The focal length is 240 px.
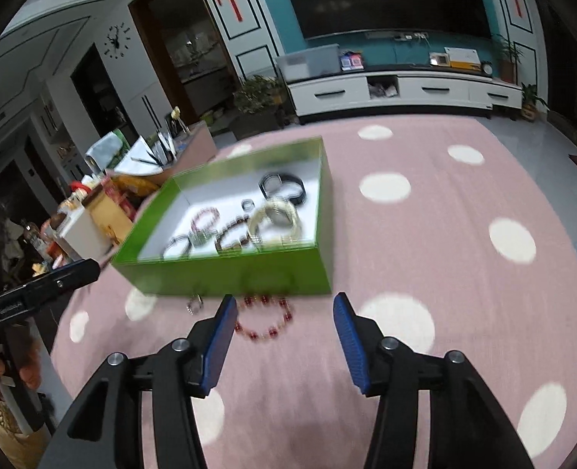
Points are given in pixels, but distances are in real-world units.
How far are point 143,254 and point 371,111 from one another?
184.1cm

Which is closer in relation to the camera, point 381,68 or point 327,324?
point 327,324

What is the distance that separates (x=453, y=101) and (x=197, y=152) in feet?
6.069

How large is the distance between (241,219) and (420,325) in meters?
0.264

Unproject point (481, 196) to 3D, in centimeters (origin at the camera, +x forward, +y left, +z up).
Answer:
(23.9, -26.3, 5.3)

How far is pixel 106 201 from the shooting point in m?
0.382

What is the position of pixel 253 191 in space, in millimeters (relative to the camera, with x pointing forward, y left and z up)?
(387, 58, 72)

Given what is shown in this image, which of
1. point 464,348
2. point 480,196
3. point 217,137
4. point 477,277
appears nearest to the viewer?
point 464,348

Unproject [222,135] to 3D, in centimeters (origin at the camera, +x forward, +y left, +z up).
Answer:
(237.7, 72.3, 109.7)

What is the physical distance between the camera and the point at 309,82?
1.510m

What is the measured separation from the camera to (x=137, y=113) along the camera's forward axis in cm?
228.1

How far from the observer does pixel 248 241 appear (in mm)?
301

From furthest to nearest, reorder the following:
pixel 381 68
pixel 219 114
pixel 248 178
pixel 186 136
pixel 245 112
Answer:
pixel 219 114, pixel 245 112, pixel 381 68, pixel 186 136, pixel 248 178

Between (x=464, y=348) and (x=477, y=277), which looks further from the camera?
(x=477, y=277)

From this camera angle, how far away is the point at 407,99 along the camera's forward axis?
55.00 inches

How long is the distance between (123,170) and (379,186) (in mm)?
516

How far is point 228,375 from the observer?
7.28 inches

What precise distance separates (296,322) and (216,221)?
8.74 inches

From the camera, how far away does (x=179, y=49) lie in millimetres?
2850

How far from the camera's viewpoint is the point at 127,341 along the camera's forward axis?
240mm

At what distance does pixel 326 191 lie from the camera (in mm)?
257

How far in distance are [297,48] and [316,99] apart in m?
0.572

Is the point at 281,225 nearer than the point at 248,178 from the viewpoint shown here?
Yes
